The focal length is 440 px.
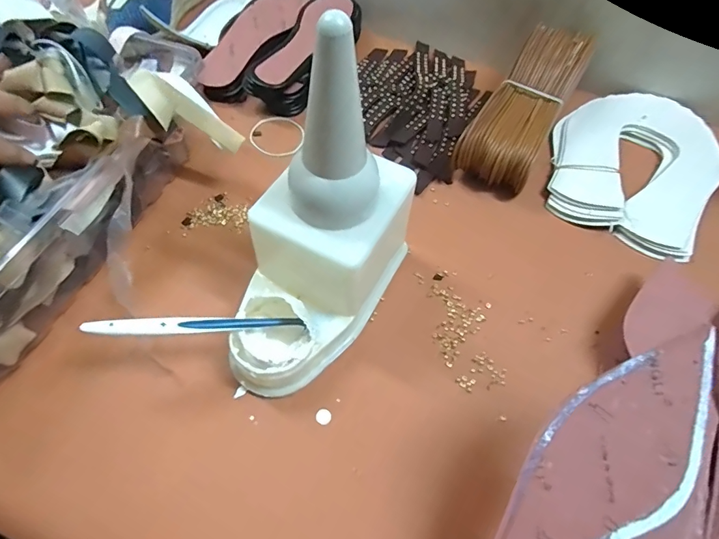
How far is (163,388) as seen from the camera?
37.2 centimetres

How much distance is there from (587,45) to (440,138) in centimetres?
19.8

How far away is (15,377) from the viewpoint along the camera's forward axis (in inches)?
14.12

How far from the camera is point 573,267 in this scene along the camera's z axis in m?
0.443

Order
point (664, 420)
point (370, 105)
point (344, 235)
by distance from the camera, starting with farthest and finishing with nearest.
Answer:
point (370, 105), point (344, 235), point (664, 420)

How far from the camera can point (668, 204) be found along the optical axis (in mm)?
477

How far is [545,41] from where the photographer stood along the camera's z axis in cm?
51.8

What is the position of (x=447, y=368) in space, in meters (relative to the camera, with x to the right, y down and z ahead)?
(0.078, 0.087, 0.384)

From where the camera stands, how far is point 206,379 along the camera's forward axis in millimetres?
376

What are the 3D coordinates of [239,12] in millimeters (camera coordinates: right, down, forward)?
(-170, -364, 618)

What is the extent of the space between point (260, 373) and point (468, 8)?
54.1 centimetres

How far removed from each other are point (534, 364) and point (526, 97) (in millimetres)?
305

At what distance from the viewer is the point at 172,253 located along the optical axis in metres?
0.434

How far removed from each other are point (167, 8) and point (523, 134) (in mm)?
502

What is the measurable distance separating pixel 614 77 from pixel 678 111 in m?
0.089

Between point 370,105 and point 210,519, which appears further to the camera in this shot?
point 370,105

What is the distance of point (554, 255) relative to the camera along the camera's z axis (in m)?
0.452

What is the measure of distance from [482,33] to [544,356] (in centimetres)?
45.0

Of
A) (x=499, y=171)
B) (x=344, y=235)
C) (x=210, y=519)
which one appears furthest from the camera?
(x=499, y=171)

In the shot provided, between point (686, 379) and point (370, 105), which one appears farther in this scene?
point (370, 105)

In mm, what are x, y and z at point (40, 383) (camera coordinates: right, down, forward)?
(-262, 94, 359)

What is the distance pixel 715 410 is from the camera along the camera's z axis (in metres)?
0.334
